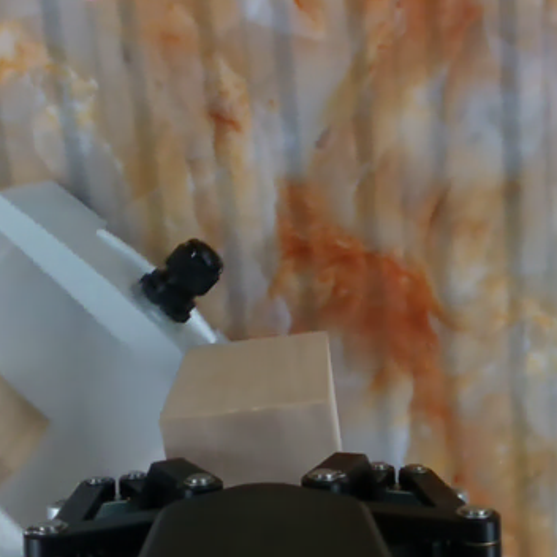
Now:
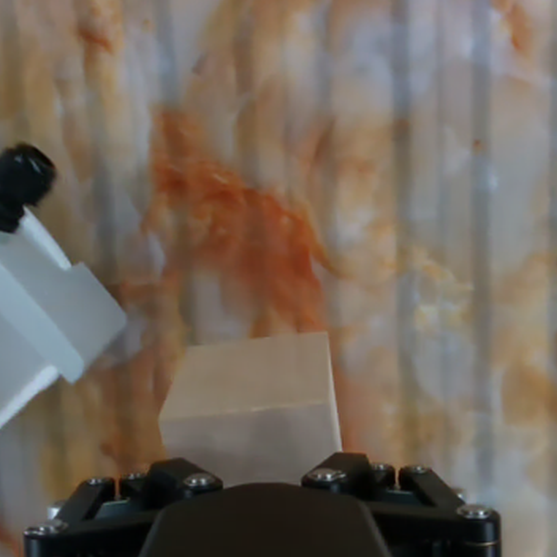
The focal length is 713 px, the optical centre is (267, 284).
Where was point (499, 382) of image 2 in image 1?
out of view
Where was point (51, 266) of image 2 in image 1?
[203, 341]
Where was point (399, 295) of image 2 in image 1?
[510, 343]
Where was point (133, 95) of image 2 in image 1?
[260, 170]
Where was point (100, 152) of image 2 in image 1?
[229, 224]
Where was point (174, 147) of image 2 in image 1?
[299, 217]
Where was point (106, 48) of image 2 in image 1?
[235, 127]
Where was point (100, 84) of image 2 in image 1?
[229, 161]
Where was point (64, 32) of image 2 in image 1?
[194, 114]
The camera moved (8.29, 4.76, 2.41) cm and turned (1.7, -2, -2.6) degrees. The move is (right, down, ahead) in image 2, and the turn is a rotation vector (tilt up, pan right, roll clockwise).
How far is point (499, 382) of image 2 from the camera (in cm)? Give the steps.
In image 1: out of view, so can't triangulate
Estimated depth ≈ 39.6 cm
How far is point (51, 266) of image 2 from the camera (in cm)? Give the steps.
In image 1: (203, 341)
Lens distortion: small
Without the rotation = (203, 341) rotated by (-1.7, 2, 2.6) degrees = (225, 360)
Disparity in x = 225 − 51 = 174 px
Pixels from centre = 225 − 267 = -42 px
Depth = (focal length × move right − pixels from centre × move ahead) ÷ disparity = (713 × 8.29 − (-42) × 2.41) ÷ 174 = (5910.77 − (-101.22)) ÷ 174 = 6011.99 ÷ 174 = 34.6 cm
